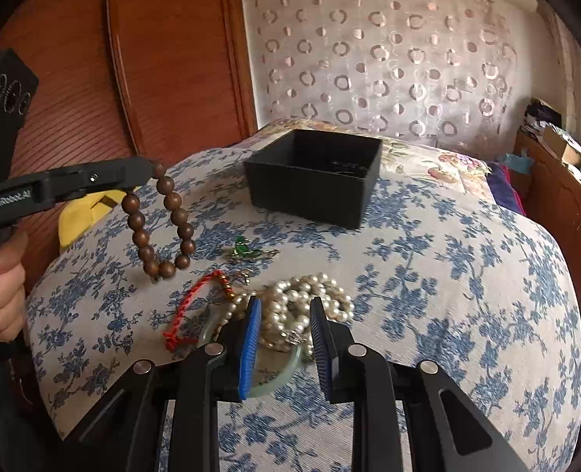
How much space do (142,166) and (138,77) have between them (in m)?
0.933

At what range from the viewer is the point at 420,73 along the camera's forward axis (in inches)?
53.43

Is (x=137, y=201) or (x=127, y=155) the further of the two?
(x=127, y=155)

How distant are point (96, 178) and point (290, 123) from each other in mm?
1437

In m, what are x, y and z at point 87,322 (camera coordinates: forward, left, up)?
(0.161, 0.204, -0.084)

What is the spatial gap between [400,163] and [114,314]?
1.141 meters

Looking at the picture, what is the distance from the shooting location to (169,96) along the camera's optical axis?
32.31 inches

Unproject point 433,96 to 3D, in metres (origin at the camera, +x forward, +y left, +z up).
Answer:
(1.426, -1.160, 1.146)

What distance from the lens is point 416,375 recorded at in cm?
6.2

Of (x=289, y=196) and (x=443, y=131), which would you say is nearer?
(x=289, y=196)

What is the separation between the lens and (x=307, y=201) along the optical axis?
9.27 inches

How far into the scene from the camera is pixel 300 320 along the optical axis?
143 mm

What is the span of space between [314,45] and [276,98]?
673 mm

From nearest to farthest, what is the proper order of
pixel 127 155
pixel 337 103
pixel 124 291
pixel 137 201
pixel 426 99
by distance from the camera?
pixel 137 201, pixel 124 291, pixel 127 155, pixel 426 99, pixel 337 103

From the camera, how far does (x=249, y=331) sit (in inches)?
3.56

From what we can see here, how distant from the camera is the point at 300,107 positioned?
2.036 meters

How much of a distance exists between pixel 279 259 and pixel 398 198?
0.168m

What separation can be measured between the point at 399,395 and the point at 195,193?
334 millimetres

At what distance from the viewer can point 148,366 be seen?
61mm

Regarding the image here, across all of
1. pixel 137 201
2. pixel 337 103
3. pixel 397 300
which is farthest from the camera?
pixel 337 103

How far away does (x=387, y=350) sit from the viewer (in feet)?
0.452

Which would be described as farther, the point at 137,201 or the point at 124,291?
the point at 124,291

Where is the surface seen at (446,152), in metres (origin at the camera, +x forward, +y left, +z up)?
(1.063, -0.868, 0.476)
